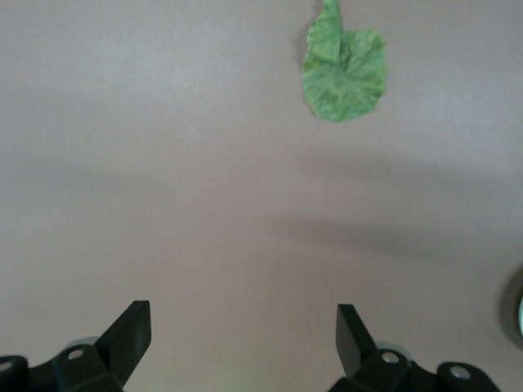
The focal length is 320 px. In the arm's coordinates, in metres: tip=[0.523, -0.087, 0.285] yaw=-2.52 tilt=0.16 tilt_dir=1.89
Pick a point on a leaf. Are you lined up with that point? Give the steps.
Leaf: pixel (344, 77)
Where the gripper would land: (266, 194)
Offset right in the image ~ 0.102 m
Offset up in the image ~ 0.151 m
Image right, in the arm's axes = (cos(yaw), sin(yaw)) = (cos(-2.52), sin(-2.52)) = (-0.813, -0.582)
Image up, in the arm's axes = (-sin(yaw), cos(yaw)) = (0.582, -0.813)
Move = offset right * image right + offset up * image up = 0.102 * (-0.813, -0.582) + 0.151 * (0.582, -0.813) = (0.005, -0.182) m
Goal = tip + move = (0.523, -0.087) + (0.005, -0.182) = (0.528, -0.269) m
Distance to move = sqrt(0.005**2 + (-0.182)**2) = 0.182 m
Lined up (within 0.02 m)? 0.182 >= 0.02, so no
